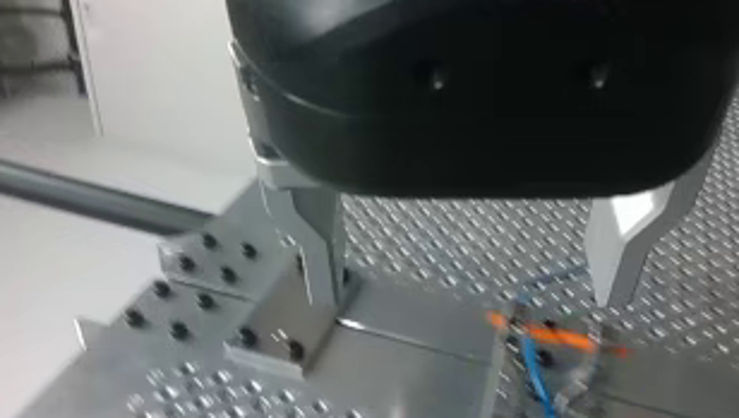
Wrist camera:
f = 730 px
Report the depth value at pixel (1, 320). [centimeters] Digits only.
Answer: 147.1
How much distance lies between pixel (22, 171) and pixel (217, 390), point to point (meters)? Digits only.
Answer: 0.345
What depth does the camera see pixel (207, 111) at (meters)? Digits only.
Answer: 1.881
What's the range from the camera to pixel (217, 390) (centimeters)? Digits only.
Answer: 40.5
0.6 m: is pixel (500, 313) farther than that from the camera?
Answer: No.
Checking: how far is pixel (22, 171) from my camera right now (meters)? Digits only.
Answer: 0.646
